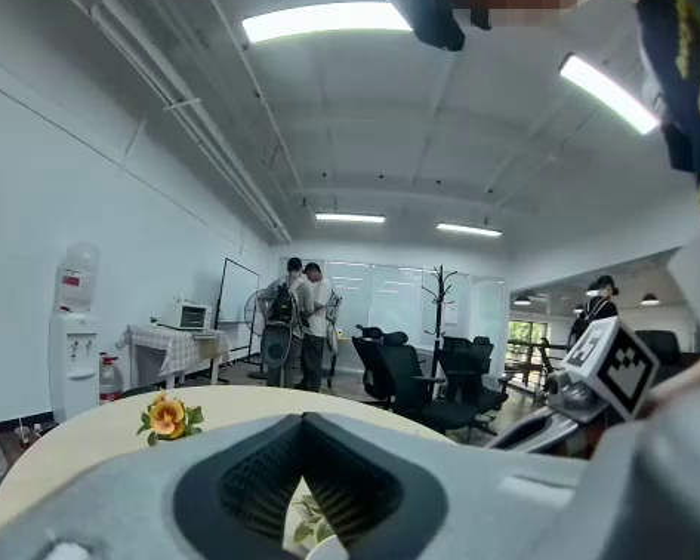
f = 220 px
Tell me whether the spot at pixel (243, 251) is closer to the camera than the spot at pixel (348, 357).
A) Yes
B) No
A) Yes
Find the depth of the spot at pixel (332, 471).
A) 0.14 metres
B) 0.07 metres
B) 0.07 metres
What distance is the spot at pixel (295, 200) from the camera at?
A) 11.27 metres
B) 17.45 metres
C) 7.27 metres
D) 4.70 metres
D) 4.70 metres
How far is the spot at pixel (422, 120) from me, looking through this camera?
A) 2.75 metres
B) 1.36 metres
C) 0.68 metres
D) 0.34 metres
A) 2.75 metres
